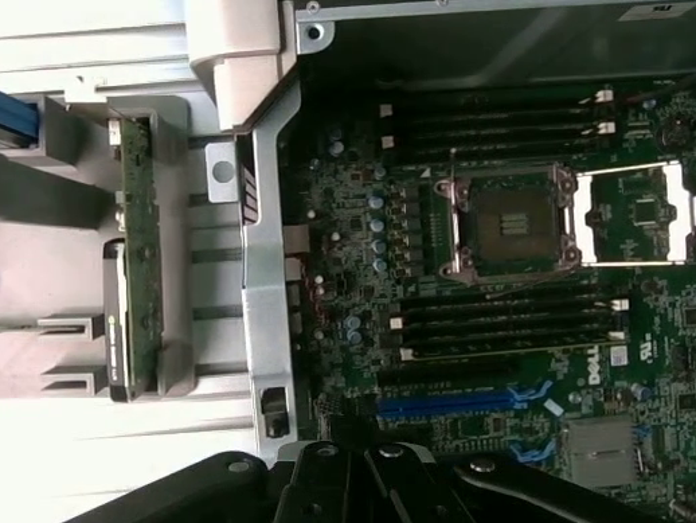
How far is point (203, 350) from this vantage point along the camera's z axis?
0.367 m

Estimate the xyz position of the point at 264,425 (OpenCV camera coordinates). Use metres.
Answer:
(-0.033, 0.063, 0.204)

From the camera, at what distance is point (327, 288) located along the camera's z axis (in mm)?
349

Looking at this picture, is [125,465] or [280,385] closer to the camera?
[280,385]

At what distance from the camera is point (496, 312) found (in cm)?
35.8

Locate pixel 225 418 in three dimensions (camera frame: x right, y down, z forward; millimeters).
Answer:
(-87, 111, 370)

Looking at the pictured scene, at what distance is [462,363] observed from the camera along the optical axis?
35.9 cm

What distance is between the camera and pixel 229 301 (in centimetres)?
36.8

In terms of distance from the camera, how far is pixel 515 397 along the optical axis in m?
0.353

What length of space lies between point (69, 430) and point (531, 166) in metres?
0.369

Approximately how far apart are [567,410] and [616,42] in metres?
0.234

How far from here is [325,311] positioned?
0.343 m

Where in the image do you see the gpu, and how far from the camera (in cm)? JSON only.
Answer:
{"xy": [139, 234], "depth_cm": 29.9}

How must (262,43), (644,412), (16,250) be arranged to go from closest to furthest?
(262,43) → (16,250) → (644,412)

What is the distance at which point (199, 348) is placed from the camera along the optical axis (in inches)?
14.45

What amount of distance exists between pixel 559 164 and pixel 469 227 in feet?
0.241

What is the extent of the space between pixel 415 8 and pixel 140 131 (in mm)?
182

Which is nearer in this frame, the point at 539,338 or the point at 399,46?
the point at 399,46
